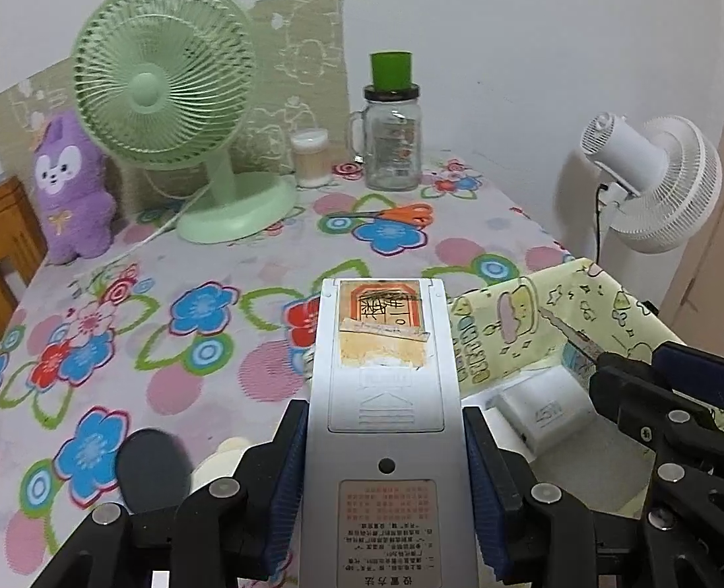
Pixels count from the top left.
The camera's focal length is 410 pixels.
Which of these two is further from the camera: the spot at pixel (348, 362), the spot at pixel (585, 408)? The spot at pixel (585, 408).
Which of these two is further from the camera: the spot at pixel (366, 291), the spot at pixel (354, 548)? The spot at pixel (366, 291).
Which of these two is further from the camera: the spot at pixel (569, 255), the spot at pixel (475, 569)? The spot at pixel (569, 255).
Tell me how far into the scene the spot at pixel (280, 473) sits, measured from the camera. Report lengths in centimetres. 8.2 centimeters.
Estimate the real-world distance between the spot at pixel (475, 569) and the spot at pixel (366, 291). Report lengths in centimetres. 9.1 centimeters.
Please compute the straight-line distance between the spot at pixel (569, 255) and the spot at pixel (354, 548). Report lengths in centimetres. 41.1 centimeters.
